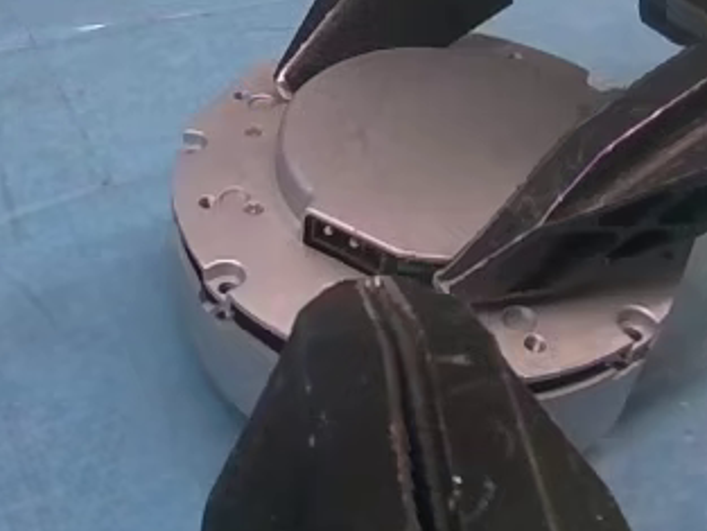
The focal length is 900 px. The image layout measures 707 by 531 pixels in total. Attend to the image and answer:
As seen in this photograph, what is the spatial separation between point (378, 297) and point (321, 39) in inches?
3.41

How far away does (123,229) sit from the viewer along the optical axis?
0.20m

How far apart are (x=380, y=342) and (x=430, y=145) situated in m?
0.07

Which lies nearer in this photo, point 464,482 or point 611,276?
point 464,482

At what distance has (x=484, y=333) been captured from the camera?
8.3 centimetres

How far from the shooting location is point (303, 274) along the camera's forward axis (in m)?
0.14

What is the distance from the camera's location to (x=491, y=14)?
0.18 metres

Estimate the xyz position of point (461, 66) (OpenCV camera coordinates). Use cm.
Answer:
(2.0, -3.7, 16.4)

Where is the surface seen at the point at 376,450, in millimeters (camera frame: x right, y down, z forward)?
(2, 14, 68)

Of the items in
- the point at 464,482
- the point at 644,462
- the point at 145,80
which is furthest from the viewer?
the point at 145,80

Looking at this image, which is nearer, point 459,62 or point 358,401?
point 358,401

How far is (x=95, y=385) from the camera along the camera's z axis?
0.17 meters

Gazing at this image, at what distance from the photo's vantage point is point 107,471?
157 mm

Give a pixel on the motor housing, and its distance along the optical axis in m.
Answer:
[227,333], 0.144 m

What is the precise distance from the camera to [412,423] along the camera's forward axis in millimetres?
71

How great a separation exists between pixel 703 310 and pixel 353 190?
89 millimetres

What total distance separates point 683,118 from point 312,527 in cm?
8.7

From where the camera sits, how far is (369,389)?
0.243 ft
